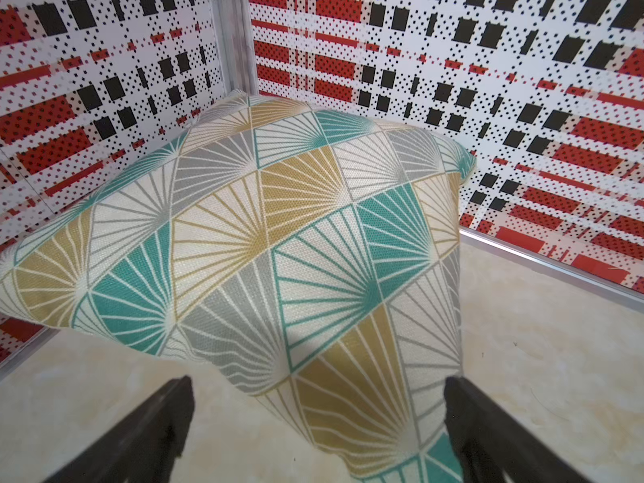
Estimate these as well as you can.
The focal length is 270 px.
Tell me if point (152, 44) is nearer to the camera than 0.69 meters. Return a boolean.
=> true
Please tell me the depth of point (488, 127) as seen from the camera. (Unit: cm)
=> It's about 38.6 centimeters away.
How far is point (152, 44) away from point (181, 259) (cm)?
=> It comes to 32.0 centimeters.
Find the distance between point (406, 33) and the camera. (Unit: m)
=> Looks like 0.354 meters.
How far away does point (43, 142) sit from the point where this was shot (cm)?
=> I'd estimate 28.0 centimeters.
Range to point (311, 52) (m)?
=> Close to 0.422 meters.
